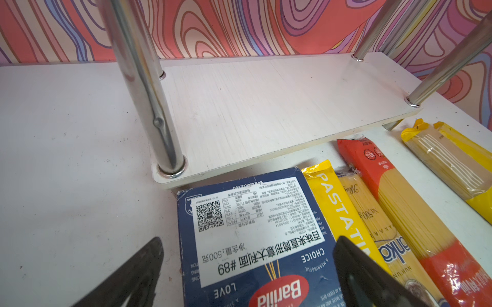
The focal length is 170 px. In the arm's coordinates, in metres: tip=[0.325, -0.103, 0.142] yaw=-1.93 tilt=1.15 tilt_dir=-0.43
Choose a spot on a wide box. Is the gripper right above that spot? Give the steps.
Wide box: pixel (253, 239)
Where the gripper would land: (235, 264)
Error right in the image ≈ 0.015 m
Error up in the image ≈ 0.017 m
Image right, in the arm's axes = (cos(yaw), sin(yaw)) = (cos(-1.93), sin(-1.93)) = (-0.352, -0.936)
Image up, in the arm's axes = (-sin(yaw), cos(yaw)) = (0.936, -0.352)
Move = error right * image right + error up * image up = 0.015 * (-0.352, -0.936) + 0.017 * (0.936, -0.352) = (0.011, -0.020) m
Goal = tip + move = (0.325, -0.103) + (0.011, -0.020) = (0.336, -0.123) m
Length of the move = sqrt(0.011^2 + (-0.020)^2) = 0.023 m
Lined up (within 0.02 m)? 0.023 >= 0.02, so no
